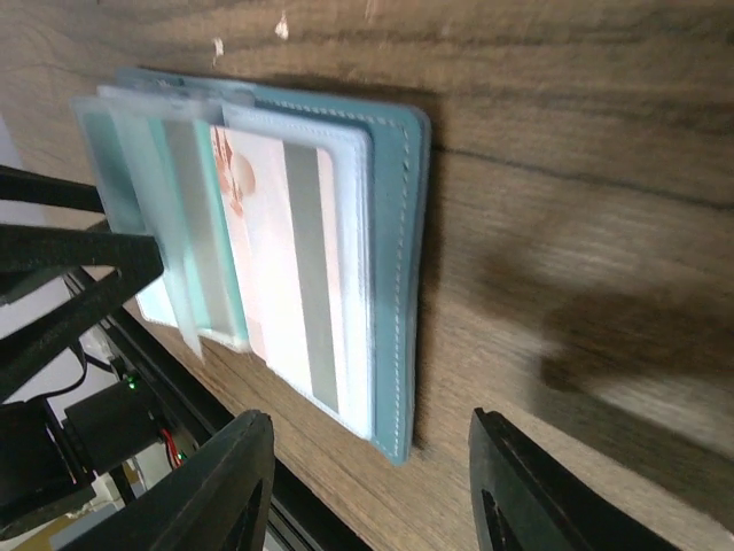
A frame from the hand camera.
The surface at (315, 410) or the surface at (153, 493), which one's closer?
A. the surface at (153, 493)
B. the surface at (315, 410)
A. the surface at (153, 493)
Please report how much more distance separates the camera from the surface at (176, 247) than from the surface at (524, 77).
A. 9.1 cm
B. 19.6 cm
A. 9.1 cm
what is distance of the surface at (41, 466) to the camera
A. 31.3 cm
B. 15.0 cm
A. 31.3 cm
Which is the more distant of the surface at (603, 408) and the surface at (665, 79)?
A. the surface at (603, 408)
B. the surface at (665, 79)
A. the surface at (603, 408)
